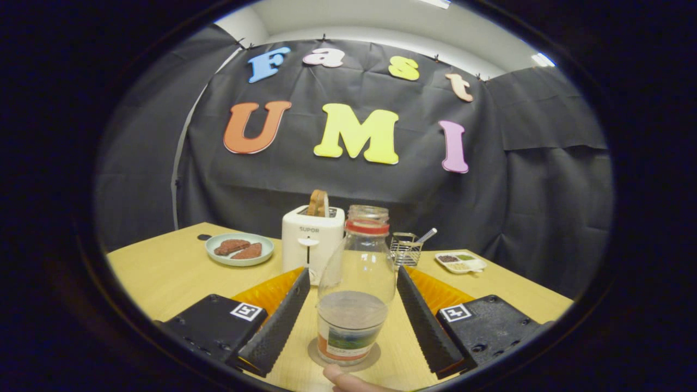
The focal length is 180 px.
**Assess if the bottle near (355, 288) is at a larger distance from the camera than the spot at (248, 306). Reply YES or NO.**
YES.

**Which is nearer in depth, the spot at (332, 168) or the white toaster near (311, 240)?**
The white toaster near (311, 240).

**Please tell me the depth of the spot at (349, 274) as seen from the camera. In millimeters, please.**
Around 118 mm.

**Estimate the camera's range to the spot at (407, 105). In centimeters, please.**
Around 69.2 cm.

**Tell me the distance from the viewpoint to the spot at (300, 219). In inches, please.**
Around 12.6 in.

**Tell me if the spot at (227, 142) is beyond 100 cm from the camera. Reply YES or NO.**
NO.

